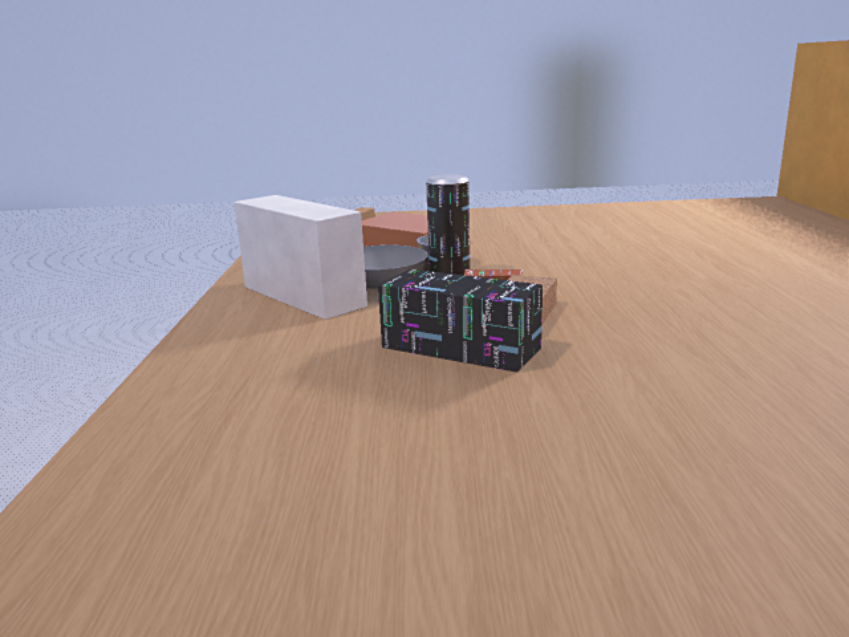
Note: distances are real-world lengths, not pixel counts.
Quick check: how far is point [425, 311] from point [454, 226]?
22.5 centimetres
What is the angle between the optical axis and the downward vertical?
70 deg
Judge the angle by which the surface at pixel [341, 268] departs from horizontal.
90 deg
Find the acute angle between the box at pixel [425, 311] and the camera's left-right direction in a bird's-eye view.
29 deg
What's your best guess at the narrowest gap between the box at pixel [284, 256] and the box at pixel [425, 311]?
9.2 centimetres
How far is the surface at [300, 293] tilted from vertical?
0 deg
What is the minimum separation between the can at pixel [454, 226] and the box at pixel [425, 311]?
14.7 centimetres
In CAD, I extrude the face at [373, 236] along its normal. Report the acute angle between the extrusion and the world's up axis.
90 deg
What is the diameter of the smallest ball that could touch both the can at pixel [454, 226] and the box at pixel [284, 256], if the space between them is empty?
10.9 centimetres
